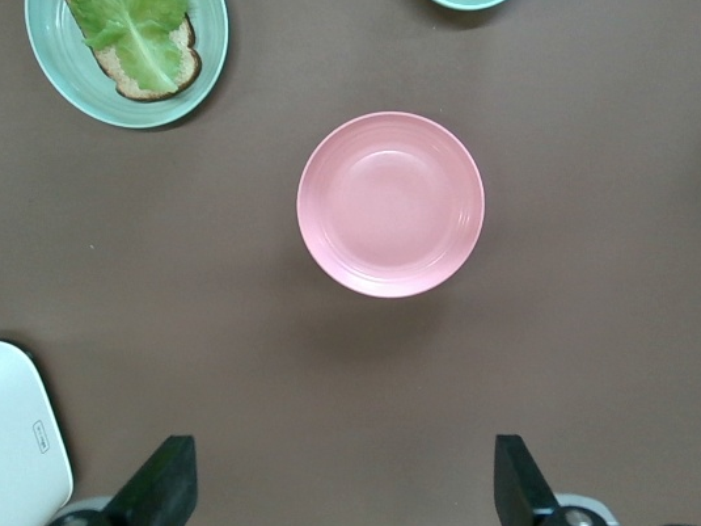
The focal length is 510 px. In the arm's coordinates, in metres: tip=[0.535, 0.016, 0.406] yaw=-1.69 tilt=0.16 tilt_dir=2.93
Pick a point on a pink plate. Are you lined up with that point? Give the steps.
Pink plate: pixel (391, 203)
Going straight down, the gripper lands at: (374, 219)
Error right in the picture ≈ 0.018 m
Error up in the picture ≈ 0.017 m
Picture right, in the arm's axes = (cos(yaw), sin(yaw)) = (cos(-1.69), sin(-1.69)) = (-0.119, -0.993)
Picture up, in the arm's axes = (-sin(yaw), cos(yaw)) = (0.993, -0.119)
Move = error right × picture right + error up × picture up = 0.018 × (-0.119, -0.993) + 0.017 × (0.993, -0.119) = (0.015, -0.020) m
Target = tip + move = (0.535, 0.016) + (0.015, -0.020) = (0.550, -0.004) m
Distance to move = √(0.015² + (-0.020)²) = 0.025 m
Lined up (within 0.02 m)? 0.025 ≥ 0.02, so no
